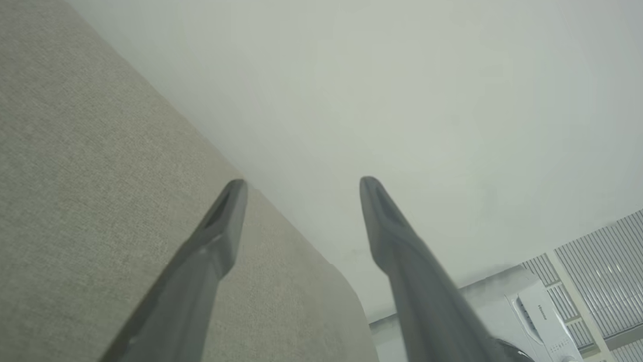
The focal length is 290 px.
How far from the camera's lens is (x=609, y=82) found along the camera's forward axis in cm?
71.3

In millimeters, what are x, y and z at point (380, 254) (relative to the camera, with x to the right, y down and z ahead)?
(17, 21, 85)

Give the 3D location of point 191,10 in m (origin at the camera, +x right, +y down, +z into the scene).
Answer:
(-0.231, -0.302, 0.478)

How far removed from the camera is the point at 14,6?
22.8 cm

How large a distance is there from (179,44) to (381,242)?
1.896ft

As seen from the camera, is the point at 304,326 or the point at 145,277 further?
the point at 304,326

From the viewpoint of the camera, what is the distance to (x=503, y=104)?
0.705 metres

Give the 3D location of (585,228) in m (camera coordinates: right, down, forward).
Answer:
(0.993, 0.178, 1.061)

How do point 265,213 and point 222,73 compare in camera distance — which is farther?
point 222,73

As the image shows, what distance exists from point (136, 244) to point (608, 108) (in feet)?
3.695

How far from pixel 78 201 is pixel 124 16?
432 mm

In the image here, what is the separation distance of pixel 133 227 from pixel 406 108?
60.0 centimetres

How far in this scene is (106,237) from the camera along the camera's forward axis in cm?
21.2

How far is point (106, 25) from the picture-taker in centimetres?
46.9

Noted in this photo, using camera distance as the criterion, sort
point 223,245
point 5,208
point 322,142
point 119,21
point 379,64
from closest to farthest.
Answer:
point 223,245 < point 5,208 < point 119,21 < point 379,64 < point 322,142

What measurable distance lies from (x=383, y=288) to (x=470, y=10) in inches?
38.15

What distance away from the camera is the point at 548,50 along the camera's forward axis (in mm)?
634

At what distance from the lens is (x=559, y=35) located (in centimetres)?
61.5

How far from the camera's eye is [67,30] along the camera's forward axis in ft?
0.913

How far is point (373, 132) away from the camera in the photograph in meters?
0.697

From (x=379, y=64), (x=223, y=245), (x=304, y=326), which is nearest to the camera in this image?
(x=223, y=245)

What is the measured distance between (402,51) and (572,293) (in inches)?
52.65

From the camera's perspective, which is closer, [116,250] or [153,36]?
[116,250]
